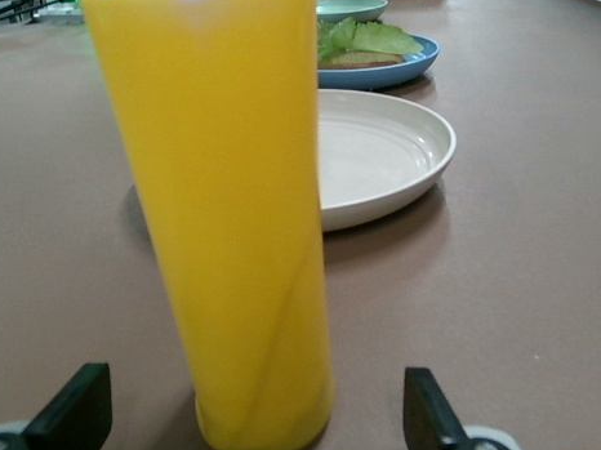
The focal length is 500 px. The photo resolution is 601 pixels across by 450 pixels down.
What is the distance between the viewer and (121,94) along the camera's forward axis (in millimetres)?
97

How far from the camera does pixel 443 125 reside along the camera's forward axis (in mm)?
314

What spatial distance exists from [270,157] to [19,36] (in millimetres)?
961

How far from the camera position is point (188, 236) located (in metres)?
0.111

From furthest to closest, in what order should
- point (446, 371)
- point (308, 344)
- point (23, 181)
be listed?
point (23, 181), point (446, 371), point (308, 344)

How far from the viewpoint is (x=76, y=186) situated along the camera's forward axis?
0.325 meters

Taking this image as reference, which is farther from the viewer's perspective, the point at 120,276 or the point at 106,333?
the point at 120,276

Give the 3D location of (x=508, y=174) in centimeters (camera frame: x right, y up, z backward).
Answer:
(12.8, 3.1, -30.6)

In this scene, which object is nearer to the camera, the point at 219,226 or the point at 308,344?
the point at 219,226

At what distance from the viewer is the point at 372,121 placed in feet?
1.187

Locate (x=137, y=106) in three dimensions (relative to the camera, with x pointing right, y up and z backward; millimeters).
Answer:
(-32, 23, -96)

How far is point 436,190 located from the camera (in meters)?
0.292

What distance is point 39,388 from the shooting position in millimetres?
180

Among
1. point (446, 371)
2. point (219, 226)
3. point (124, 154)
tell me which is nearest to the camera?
point (219, 226)

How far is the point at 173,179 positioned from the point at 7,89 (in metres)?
0.563

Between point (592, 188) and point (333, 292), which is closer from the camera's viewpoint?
point (333, 292)

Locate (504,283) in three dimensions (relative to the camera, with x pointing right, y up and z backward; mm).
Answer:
(88, -25, -217)

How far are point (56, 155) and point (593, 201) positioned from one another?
36.4 cm

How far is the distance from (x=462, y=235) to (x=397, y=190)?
0.148 ft

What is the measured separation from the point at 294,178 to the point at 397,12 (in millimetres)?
873

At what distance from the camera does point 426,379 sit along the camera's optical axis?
13.8 centimetres

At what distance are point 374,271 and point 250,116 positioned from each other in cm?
14.5

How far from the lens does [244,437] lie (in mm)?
147
